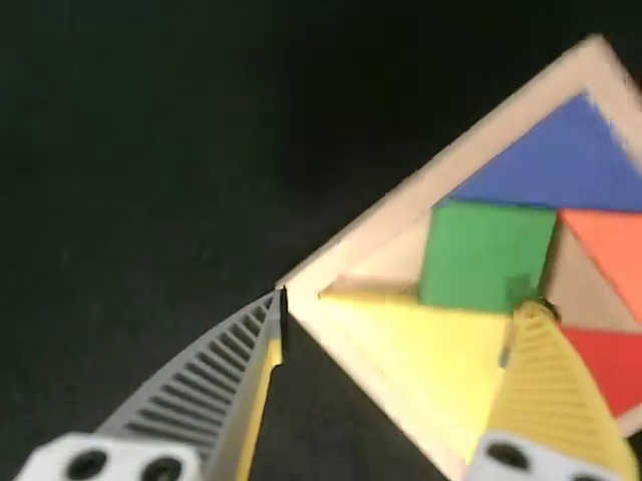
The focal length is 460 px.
Relative to the camera, is the spot at (578, 415) nearer than the blue triangle @ (562, 161)? (Y/N) Answer: Y
Say the depth of the green square @ (487, 252). Answer: 138 mm
Could you check if the spot at (490, 357) is closer to the camera than 77 mm? (Y/N) Answer: N
I want to know how far the spot at (418, 115) is from the camera. Answer: 131 mm
how far away is the spot at (213, 107) from the camera in this shot Answer: 133 mm
What's the distance between the spot at (490, 357) and the green square @ (487, 252)? Answer: 36 mm
